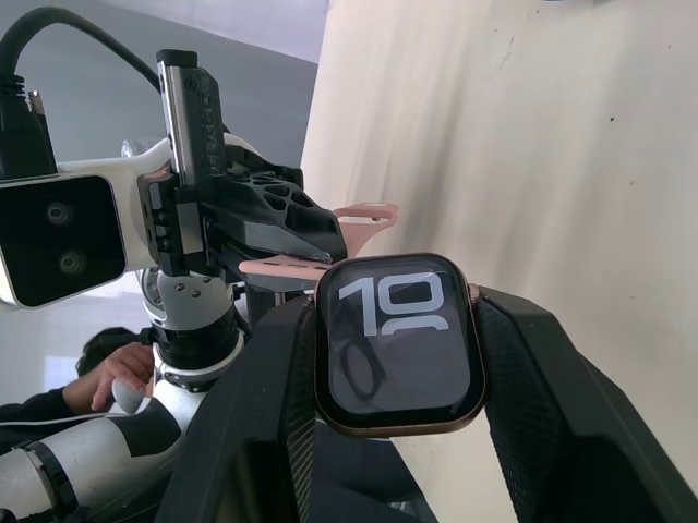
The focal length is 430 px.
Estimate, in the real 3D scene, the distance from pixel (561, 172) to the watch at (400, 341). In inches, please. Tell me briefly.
Approximately 5.0in.
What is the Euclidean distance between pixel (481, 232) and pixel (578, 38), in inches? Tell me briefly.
Estimated: 3.7in.
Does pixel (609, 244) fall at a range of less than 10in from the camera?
yes
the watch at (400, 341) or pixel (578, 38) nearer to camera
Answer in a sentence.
The watch at (400, 341) sits closer.
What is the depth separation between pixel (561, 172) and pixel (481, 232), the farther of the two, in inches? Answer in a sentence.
Depth difference is 1.8in.
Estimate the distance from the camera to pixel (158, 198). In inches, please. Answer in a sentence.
I'd estimate 6.2in.
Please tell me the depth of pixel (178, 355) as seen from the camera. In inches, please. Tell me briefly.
Close to 12.8in.
